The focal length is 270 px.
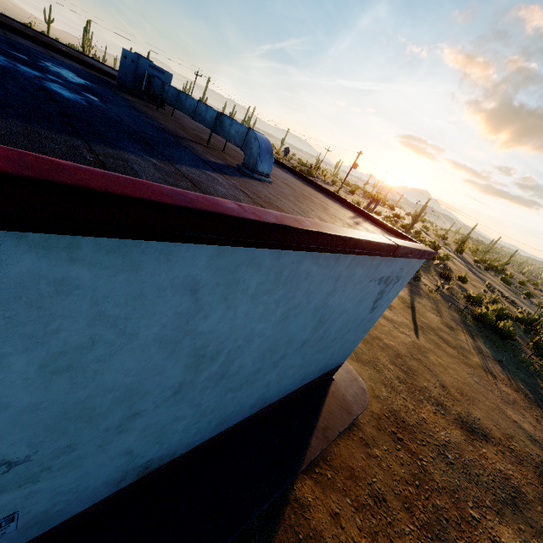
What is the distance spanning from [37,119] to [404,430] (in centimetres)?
1078

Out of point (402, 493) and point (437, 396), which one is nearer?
point (402, 493)

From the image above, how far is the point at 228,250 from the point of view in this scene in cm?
226

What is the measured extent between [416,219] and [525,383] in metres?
46.2

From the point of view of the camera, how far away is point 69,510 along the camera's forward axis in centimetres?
323

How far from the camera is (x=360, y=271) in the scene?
4555 mm

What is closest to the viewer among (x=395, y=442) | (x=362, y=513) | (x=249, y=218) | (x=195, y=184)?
(x=249, y=218)

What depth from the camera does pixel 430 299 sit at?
24.1 metres

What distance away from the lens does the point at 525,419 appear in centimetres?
1299

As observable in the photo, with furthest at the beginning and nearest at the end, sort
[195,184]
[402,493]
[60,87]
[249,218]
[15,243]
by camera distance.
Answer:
[402,493], [60,87], [195,184], [249,218], [15,243]

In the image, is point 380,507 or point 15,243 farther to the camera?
point 380,507

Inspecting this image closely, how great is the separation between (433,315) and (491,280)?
53.6 meters

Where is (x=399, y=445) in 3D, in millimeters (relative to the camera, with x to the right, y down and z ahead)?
(3720, 5080, 7910)

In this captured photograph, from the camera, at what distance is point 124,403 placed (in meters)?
2.63

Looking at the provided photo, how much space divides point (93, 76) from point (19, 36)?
8.66ft

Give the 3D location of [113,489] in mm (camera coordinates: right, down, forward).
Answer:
(-2125, 2934, 3646)

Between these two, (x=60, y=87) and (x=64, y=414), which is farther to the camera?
(x=60, y=87)

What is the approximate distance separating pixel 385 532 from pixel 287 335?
5.15 meters

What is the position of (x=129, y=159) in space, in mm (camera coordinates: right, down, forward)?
(-1318, -1035, 2518)

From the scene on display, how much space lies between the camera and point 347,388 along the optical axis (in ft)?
29.5

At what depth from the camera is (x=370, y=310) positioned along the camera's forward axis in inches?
266

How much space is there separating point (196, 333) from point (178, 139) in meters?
3.73

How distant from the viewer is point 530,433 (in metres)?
11.9
